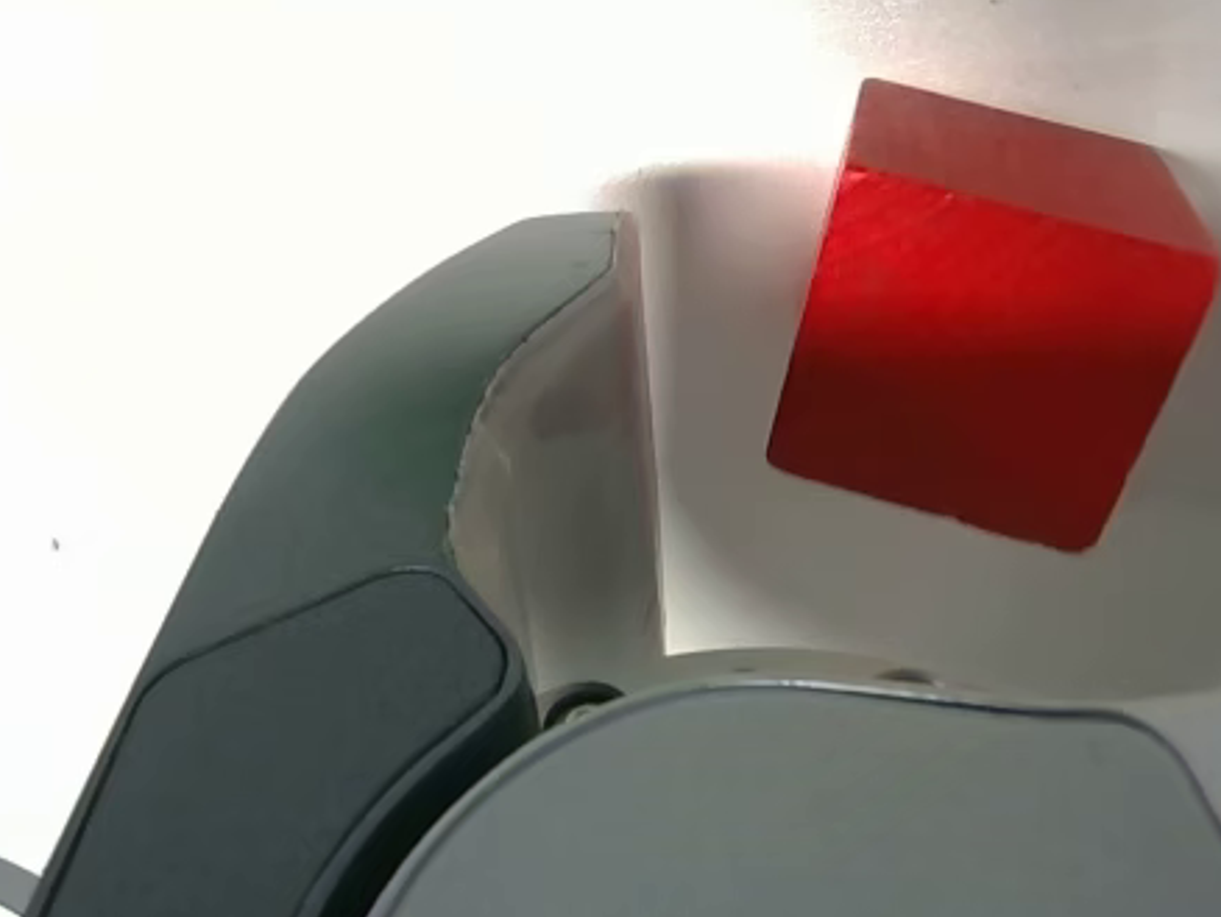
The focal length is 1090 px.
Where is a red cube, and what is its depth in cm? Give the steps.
Location: (1018, 268)
Opposite edges: (814, 271), (1178, 367)
Apparent size = √((1178 - 814)² + (367 - 271)²) = 376 px
Actual size ≈ 3.7 cm
Depth = focal length · actual size / apparent size = 1090 · 3.7 / 376 = 10.7 cm
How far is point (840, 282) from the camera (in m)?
0.114
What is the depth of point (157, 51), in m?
0.174
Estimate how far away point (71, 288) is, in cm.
20.1
